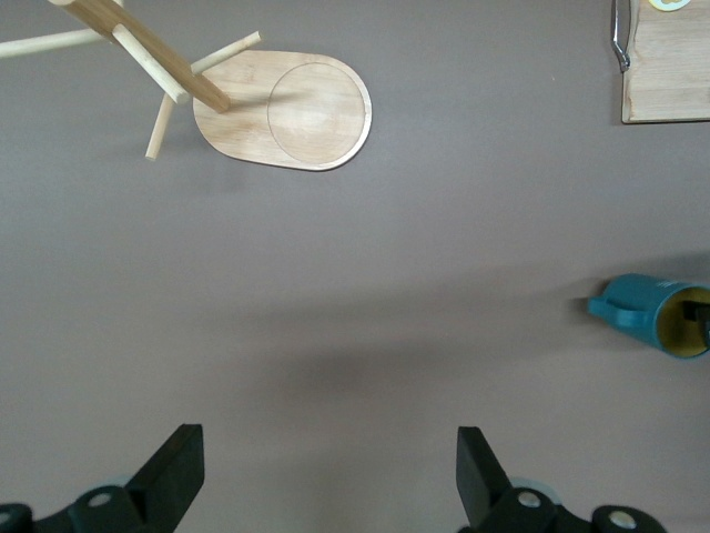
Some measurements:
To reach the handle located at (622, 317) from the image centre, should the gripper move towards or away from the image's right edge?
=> towards
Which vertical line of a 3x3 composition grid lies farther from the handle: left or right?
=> left
